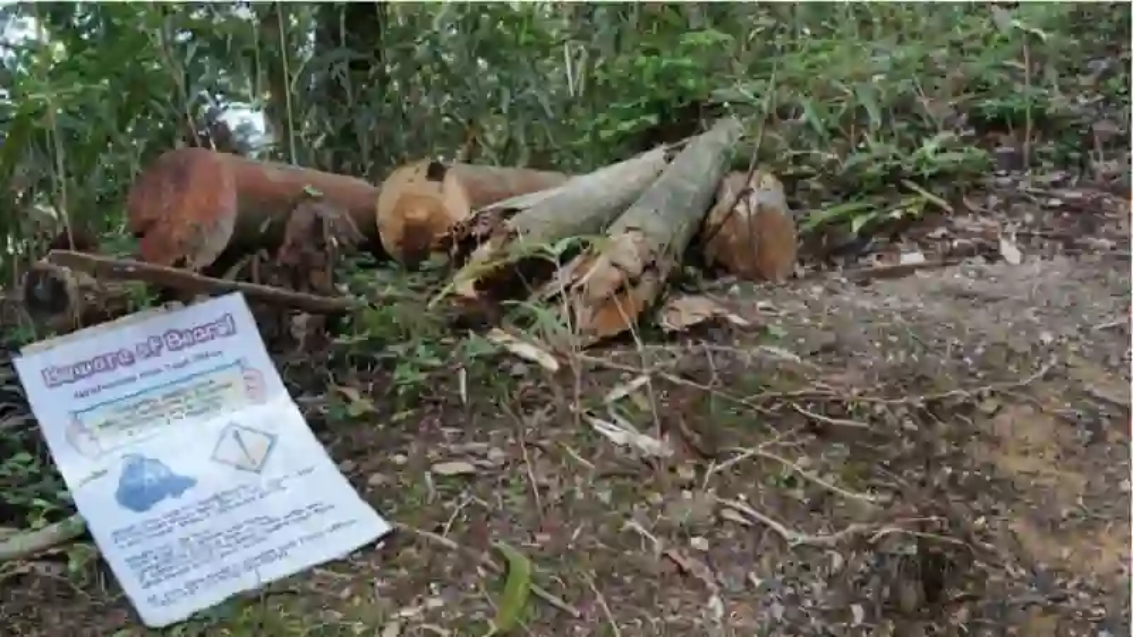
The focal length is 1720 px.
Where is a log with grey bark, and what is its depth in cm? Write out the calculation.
Pixel: (544, 224)
Opposite edges: (453, 278), (672, 153)
Apparent size = √((672 − 453)² + (278 − 153)²) = 252 px
Actual size ≈ 41.4 cm
Depth = focal length × actual size / apparent size = 1720 × 41.4 / 252 = 282.6 cm
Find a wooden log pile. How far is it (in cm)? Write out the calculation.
Pixel: (449, 221)
Opposite edges: (24, 283), (789, 221)
Apparent size = √((789 − 24)² + (283 − 221)²) = 768 px
Actual size ≈ 126.1 cm
Depth = focal length × actual size / apparent size = 1720 × 126.1 / 768 = 282.4 cm
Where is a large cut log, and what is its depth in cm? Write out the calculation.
Pixel: (228, 203)
Opposite edges: (129, 214), (376, 188)
Apparent size = √((376 − 129)² + (214 − 188)²) = 248 px
Actual size ≈ 40.2 cm
Depth = focal length × actual size / apparent size = 1720 × 40.2 / 248 = 278.8 cm
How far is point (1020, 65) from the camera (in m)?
3.71
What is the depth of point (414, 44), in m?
3.43
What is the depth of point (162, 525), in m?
2.38
